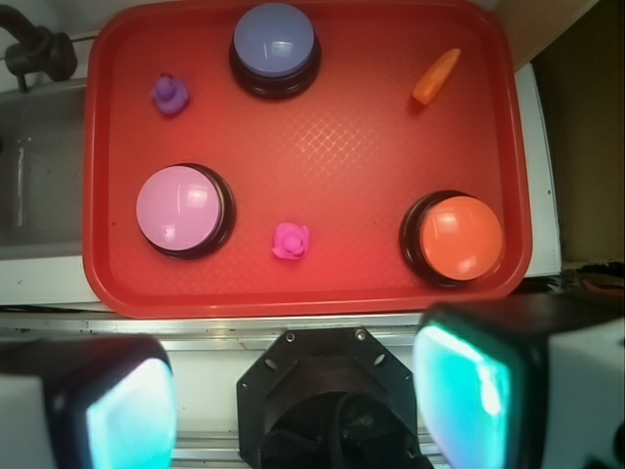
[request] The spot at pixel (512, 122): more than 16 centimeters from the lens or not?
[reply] yes
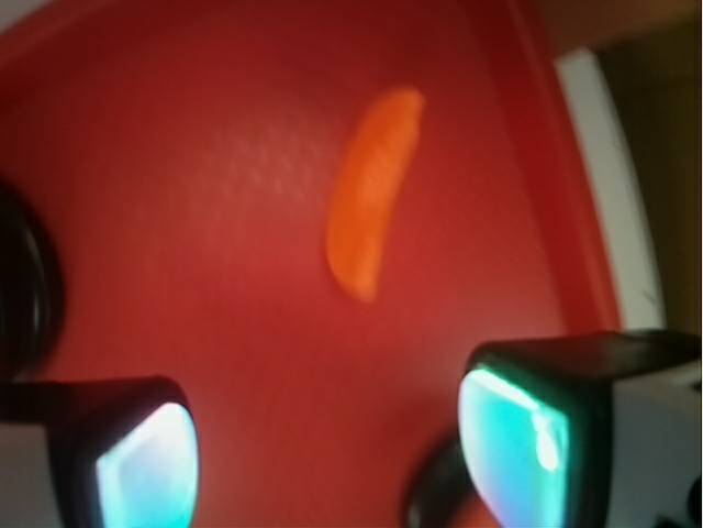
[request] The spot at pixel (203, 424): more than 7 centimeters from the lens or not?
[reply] yes
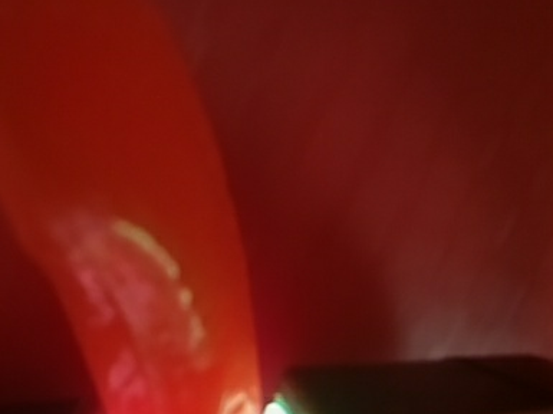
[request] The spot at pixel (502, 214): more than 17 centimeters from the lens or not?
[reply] no
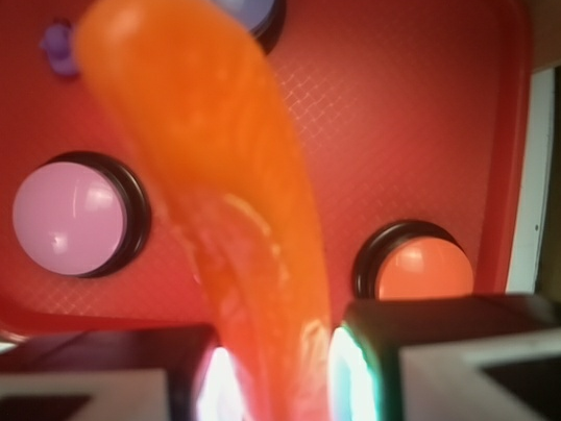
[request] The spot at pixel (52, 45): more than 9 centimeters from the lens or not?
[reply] yes
